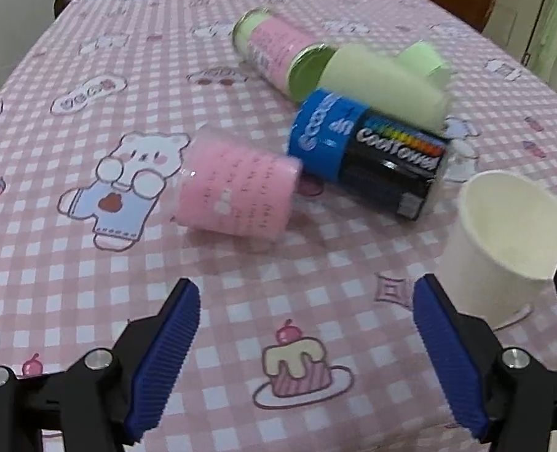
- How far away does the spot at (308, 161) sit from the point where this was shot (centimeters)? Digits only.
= 26.8
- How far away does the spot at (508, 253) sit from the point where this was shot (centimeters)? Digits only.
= 19.5
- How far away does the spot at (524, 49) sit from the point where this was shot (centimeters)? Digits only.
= 182.6
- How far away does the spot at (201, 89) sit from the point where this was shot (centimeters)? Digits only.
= 38.4
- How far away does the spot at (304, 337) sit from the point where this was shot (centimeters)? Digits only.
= 21.1
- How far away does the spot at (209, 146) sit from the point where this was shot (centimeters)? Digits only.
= 22.5
